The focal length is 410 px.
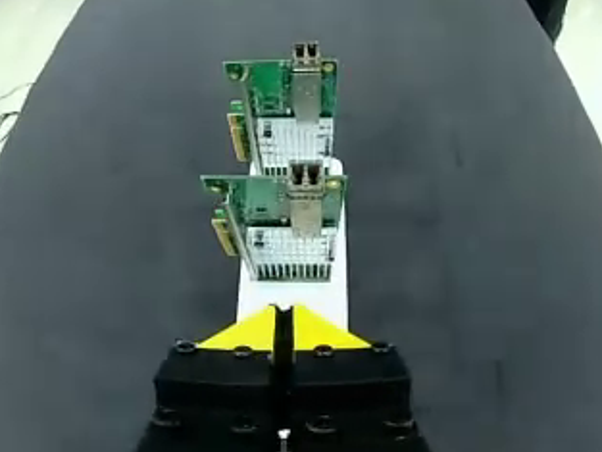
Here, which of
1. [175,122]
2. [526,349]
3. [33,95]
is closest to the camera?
[526,349]

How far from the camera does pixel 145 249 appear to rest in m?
0.324

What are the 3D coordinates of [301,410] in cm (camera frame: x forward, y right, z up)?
(8.2, 0.0, -4.0)

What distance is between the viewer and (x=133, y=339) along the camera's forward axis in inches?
11.41

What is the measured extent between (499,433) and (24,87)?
2096 millimetres

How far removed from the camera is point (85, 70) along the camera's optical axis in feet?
1.402

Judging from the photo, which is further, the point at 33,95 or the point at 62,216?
the point at 33,95

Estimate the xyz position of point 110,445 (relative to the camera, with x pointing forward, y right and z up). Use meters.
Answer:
(0.252, -0.140, -0.172)

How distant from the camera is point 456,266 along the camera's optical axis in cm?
30.3

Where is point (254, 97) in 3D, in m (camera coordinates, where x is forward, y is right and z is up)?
(0.230, -0.027, 0.075)

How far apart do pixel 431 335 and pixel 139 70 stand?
406 millimetres

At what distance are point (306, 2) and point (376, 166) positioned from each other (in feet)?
0.849

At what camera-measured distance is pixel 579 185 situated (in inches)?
12.77

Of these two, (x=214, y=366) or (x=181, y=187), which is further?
(x=181, y=187)

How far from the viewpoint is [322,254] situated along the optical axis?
0.221 m

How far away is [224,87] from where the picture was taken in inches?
15.68

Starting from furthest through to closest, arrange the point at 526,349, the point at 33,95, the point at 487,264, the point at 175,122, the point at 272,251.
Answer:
the point at 33,95, the point at 175,122, the point at 487,264, the point at 526,349, the point at 272,251

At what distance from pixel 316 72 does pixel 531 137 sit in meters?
0.266

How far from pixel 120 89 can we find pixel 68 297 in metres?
0.239

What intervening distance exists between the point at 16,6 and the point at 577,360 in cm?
305.0

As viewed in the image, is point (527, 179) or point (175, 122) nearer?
point (527, 179)

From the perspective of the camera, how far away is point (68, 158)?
36.8cm

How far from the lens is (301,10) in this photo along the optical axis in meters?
0.450
